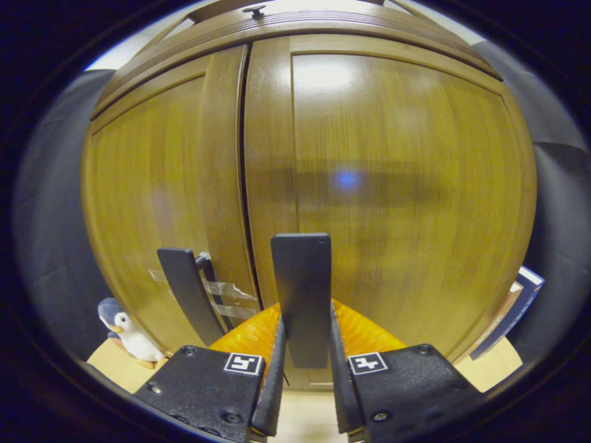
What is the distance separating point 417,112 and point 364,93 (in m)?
0.040

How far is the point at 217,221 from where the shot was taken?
13.4 cm

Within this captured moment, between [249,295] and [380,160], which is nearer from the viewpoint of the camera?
[380,160]

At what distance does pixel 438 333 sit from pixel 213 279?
0.845 feet

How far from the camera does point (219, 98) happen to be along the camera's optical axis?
0.107 m

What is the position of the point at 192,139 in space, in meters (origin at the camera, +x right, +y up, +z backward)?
(-0.075, 0.067, -0.118)

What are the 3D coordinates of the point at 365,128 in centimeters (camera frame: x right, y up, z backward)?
(4.4, 6.8, -10.9)

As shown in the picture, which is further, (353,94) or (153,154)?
(153,154)

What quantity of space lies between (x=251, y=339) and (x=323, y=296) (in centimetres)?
5.0

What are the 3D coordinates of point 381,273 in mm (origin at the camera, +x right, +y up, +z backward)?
(66, -45, -137)

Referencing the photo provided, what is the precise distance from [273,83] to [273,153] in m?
0.060

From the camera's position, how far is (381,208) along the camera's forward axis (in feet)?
0.403

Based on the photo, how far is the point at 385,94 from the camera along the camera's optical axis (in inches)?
3.88

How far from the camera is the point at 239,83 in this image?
0.103m

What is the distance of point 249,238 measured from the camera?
0.455 feet

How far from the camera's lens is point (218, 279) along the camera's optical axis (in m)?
0.151

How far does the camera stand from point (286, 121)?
112 millimetres

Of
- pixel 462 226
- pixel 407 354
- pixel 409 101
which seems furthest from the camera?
pixel 462 226

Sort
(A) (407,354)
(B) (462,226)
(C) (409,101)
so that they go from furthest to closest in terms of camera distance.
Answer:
(B) (462,226)
(C) (409,101)
(A) (407,354)

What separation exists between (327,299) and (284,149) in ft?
0.352

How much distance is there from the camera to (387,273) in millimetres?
136

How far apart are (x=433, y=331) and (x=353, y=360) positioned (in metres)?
0.184
